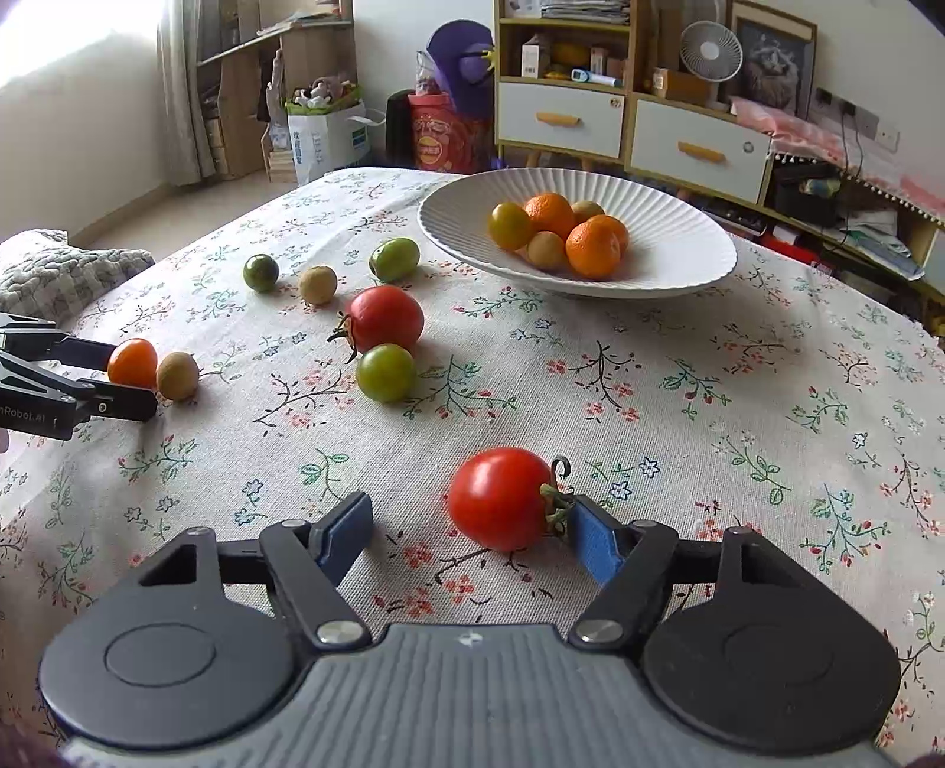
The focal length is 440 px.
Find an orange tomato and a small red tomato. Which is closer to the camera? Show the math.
Orange tomato: at (132, 363), depth: about 20.3 cm
Small red tomato: at (499, 498), depth: about 13.6 cm
Depths: 13.6 < 20.3
Answer: small red tomato
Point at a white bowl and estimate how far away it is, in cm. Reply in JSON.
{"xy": [680, 236], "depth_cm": 27.1}
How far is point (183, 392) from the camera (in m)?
0.200
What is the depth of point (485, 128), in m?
1.251
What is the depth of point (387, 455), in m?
0.179
